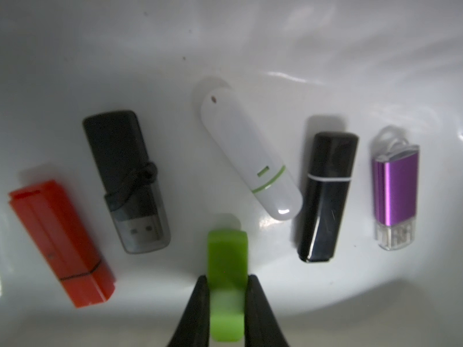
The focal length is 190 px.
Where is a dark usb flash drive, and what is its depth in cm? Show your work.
Pixel: (113, 132)
Opposite edges: (109, 112), (150, 251)
Apparent size = √((150 − 109)² + (251 − 112)²) = 145 px
Real size ≈ 5.4 cm
Depth = focal length × real size / apparent size = 190 × 5.4 / 145 = 7.1 cm
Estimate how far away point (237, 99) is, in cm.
7.3
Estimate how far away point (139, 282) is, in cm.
9.7
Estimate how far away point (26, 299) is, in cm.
9.3
